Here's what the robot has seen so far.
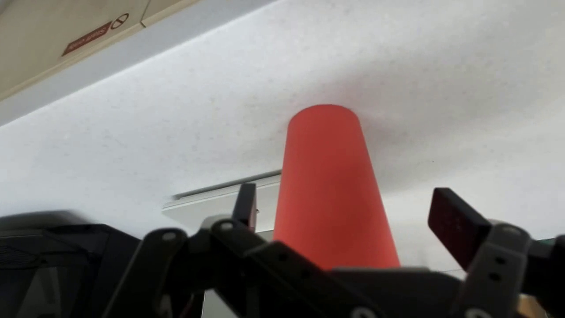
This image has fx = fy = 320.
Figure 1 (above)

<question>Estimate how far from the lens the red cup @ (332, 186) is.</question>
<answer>Estimated at 184mm.</answer>
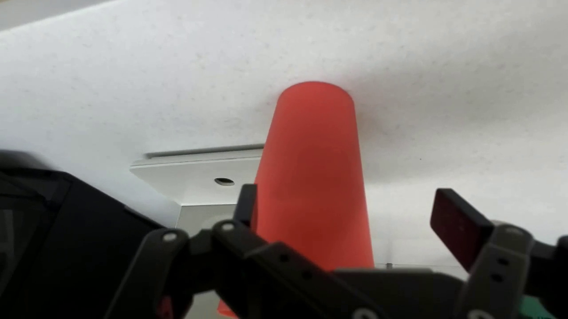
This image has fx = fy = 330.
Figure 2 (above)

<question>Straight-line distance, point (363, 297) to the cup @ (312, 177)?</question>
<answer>Estimated: 101mm.</answer>
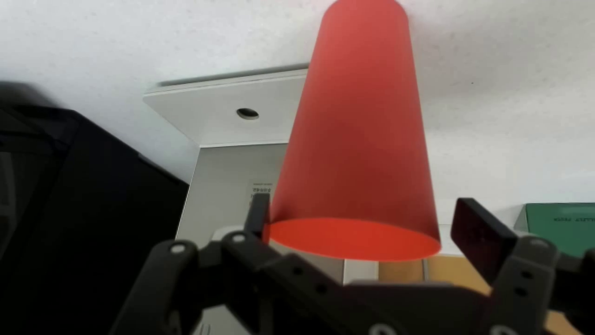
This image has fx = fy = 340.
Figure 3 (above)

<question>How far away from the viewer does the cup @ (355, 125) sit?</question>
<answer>About 150mm from the camera.</answer>
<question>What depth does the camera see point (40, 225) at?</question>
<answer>Looks like 359mm.</answer>
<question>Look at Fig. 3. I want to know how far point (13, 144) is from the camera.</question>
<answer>Close to 393mm.</answer>
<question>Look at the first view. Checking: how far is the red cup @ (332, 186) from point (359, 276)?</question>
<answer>approx 94mm</answer>
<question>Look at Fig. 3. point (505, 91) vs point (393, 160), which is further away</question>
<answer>Point (505, 91) is more distant.</answer>
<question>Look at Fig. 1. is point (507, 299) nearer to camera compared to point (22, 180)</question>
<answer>Yes</answer>
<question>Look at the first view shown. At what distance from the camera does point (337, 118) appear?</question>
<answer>The camera is 229mm from point (337, 118).</answer>
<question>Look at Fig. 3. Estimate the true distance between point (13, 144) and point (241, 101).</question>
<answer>Estimated: 296mm.</answer>
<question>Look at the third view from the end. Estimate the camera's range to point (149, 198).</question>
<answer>Approximately 376mm.</answer>
